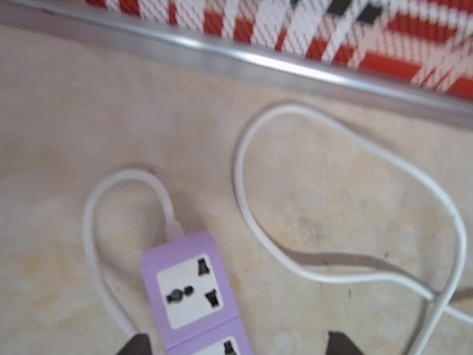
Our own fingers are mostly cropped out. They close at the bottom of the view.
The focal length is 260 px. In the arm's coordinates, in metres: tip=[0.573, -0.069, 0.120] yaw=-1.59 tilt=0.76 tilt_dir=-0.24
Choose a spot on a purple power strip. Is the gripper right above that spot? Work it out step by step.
Purple power strip: at (218, 329)
Spot straight below the gripper: (213, 316)
Gap right in the image: about 0.004 m
Gap up in the image: about -0.007 m
Image right, in the arm's axes = (cos(yaw), sin(yaw)) = (cos(-1.59), sin(-1.59)) = (-0.019, -1.000)
Image up, in the arm's axes = (-sin(yaw), cos(yaw)) = (1.000, -0.019)
Move = gap right * image right + gap up * image up = 0.004 * (-0.019, -1.000) + (-0.007) * (1.000, -0.019) = (-0.007, -0.004) m
New position = tip + move = (0.573, -0.069) + (-0.007, -0.004) = (0.566, -0.073) m
Length of the move = sqrt((-0.007)^2 + (-0.004)^2) = 0.008 m
Lined up (within 0.02 m)? 0.008 < 0.02, so yes
